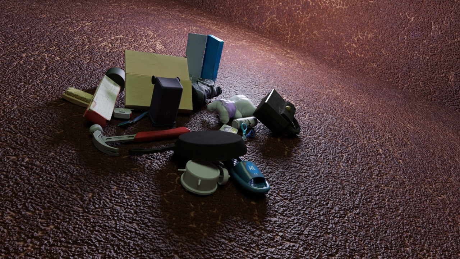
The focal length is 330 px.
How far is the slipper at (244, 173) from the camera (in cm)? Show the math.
Edge pixels: (237, 157), (263, 193)
Physical size across the line of sight ≈ 13.3 cm
Size in pixels = √((263 - 237)² + (193 - 157)²) = 44 px
Depth = focal length · physical size / size in pixels = 330 · 13.3 / 44 = 99.8 cm
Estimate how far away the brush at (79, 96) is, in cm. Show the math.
Edge pixels: (64, 92), (90, 102)
Physical size across the line of sight ≈ 9.7 cm
Size in pixels = √((90 - 64)² + (102 - 92)²) = 28 px
Depth = focal length · physical size / size in pixels = 330 · 9.7 / 28 = 114.3 cm
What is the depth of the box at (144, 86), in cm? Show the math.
Edge pixels: (125, 82), (191, 82)
Physical size across the line of sight ≈ 25.3 cm
Size in pixels = 191 - 125 = 66 px
Depth = focal length · physical size / size in pixels = 330 · 25.3 / 66 = 126.5 cm
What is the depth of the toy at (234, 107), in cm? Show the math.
Edge pixels: (208, 111), (249, 99)
Physical size across the line of sight ≈ 17.7 cm
Size in pixels = √((249 - 208)² + (111 - 99)²) = 43 px
Depth = focal length · physical size / size in pixels = 330 · 17.7 / 43 = 135.8 cm
